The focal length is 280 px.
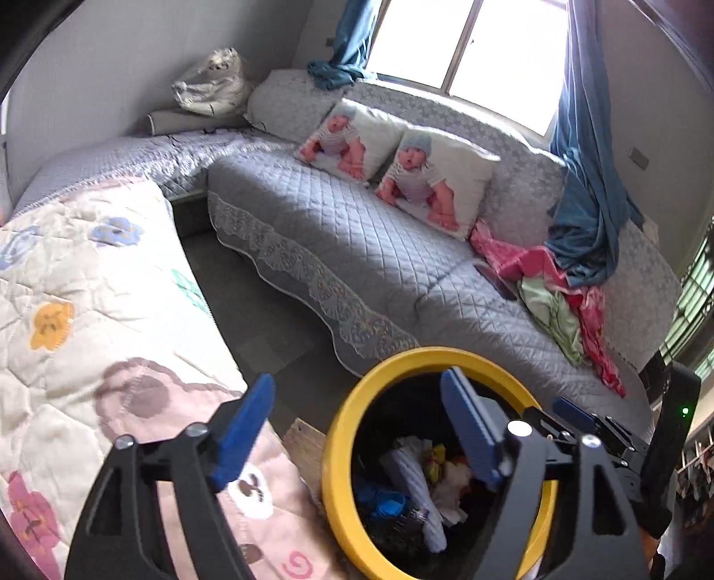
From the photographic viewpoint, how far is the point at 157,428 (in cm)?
12.5

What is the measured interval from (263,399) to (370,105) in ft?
4.581

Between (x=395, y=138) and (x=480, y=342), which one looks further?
(x=395, y=138)

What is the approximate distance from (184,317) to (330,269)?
0.447m

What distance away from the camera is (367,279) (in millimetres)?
598

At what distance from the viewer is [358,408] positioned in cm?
21.3

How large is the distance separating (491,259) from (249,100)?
183.9 cm

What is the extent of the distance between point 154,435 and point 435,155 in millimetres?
1034

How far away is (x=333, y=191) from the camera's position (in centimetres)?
83.7

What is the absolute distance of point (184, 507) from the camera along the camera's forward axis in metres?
0.041

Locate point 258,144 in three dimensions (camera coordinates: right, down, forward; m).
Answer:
(-0.488, -0.782, 1.118)

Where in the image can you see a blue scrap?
(379, 502)

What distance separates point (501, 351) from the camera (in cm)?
50.4

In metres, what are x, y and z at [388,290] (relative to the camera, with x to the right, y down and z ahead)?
(0.065, -0.028, 0.579)

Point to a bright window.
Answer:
(464,49)

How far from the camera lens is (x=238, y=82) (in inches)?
48.67

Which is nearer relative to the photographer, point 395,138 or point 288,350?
point 288,350

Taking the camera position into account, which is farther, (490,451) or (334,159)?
(334,159)

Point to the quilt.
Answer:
(89, 321)

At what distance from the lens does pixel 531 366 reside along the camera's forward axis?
1.576 feet
